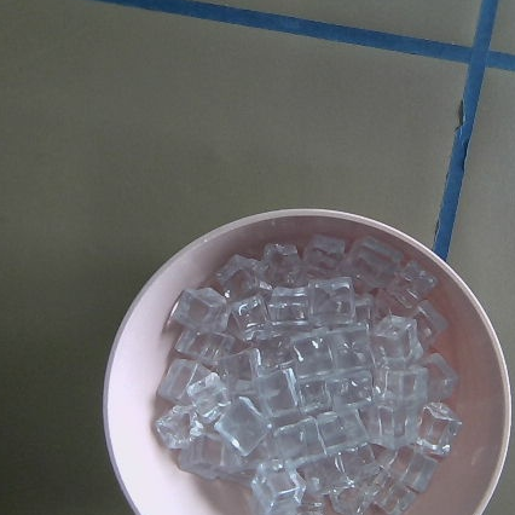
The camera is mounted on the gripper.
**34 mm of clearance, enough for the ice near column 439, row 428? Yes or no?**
yes

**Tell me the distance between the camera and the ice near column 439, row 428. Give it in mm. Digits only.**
320

